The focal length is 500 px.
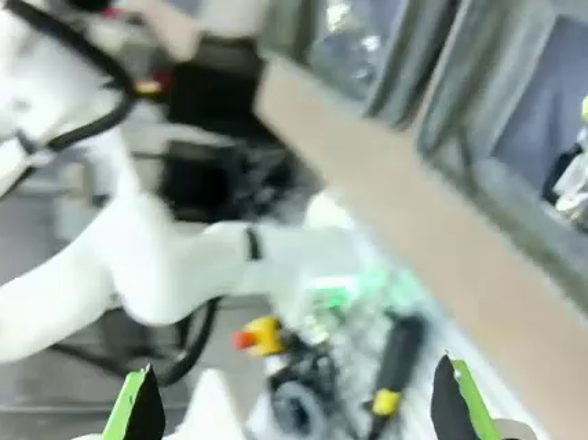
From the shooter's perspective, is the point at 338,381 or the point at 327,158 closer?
the point at 327,158

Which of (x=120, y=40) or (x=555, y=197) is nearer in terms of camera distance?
(x=555, y=197)

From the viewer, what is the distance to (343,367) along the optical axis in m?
0.820

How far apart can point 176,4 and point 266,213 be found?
1.248 meters

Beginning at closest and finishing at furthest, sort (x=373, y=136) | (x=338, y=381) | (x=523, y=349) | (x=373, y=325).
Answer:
(x=523, y=349)
(x=373, y=136)
(x=373, y=325)
(x=338, y=381)

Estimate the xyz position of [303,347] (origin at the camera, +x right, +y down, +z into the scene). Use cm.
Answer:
(2.0, 23.7, 92.8)

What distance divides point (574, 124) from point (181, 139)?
245.5 centimetres

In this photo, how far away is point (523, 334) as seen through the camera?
411 millimetres

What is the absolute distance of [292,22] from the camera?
0.709 meters

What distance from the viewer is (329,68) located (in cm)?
68.5

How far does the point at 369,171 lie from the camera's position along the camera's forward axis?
61.7cm

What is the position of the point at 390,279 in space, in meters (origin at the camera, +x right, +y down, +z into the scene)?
(0.148, 0.090, 0.762)

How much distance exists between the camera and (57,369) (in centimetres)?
275.9

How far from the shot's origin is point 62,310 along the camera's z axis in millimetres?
642

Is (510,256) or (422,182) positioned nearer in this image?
(510,256)

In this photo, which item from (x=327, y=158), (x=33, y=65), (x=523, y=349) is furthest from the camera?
(x=327, y=158)

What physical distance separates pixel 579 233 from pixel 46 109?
1.937ft

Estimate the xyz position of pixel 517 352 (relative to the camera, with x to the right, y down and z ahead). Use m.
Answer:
(0.202, 0.116, 0.415)

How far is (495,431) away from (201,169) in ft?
9.225

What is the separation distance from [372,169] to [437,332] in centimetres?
25.2

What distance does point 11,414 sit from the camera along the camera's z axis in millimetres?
2385

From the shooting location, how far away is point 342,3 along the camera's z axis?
2.188 ft

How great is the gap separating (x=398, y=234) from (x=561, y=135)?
0.226m
